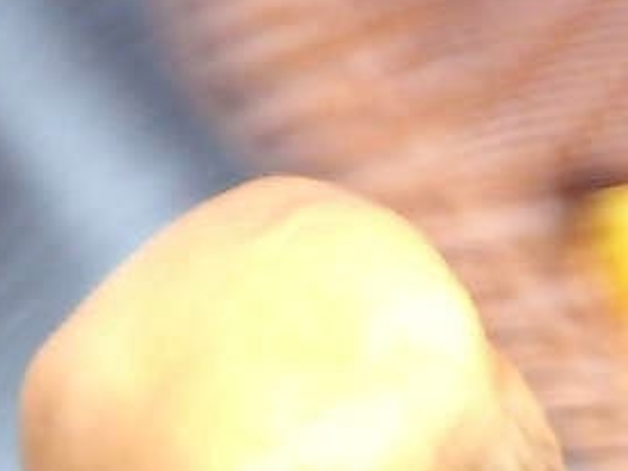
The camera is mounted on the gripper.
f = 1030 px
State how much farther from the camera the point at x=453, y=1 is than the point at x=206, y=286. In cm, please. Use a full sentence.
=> The range offset of the point at x=453, y=1 beyond the point at x=206, y=286 is 16.7 centimeters.
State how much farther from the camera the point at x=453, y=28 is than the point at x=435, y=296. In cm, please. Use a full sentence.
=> The range offset of the point at x=453, y=28 beyond the point at x=435, y=296 is 16.2 centimeters.
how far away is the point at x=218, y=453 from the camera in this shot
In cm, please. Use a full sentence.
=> Looking through the camera, the point at x=218, y=453 is about 8.6 centimeters away.
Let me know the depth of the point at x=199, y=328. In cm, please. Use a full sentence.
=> The distance between the camera and the point at x=199, y=328 comes out to 9.2 centimeters.
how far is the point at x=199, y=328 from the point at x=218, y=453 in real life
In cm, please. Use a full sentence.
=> The Euclidean distance from the point at x=218, y=453 to the point at x=199, y=328 measures 1.2 centimeters.
